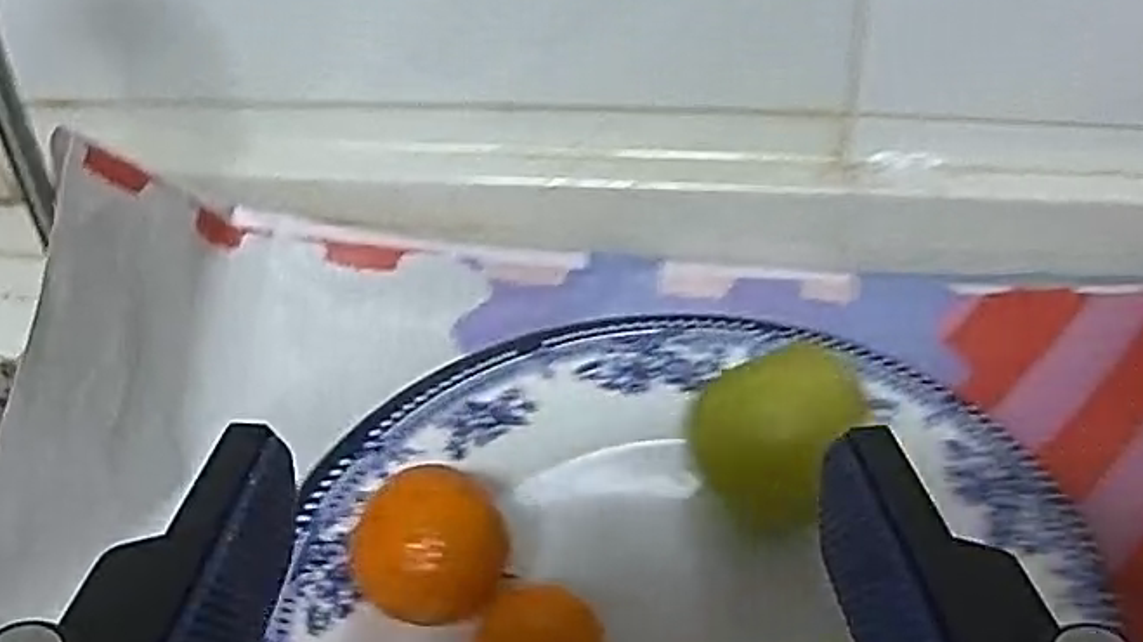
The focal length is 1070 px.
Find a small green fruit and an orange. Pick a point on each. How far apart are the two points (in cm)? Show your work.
Small green fruit: pixel (765, 417), depth: about 25.4 cm
Orange: pixel (429, 550), depth: about 23.9 cm
Offset across the image: about 8.6 cm
Depth offset = 25.4 - 23.9 = 1.5 cm
Total distance = sqrt(offset across the image^2 + depth offset^2) = sqrt(8.6^2 + 1.5^2) = 8.7 cm
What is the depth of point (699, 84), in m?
0.329
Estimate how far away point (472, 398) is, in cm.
30.6
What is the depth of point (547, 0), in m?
0.318
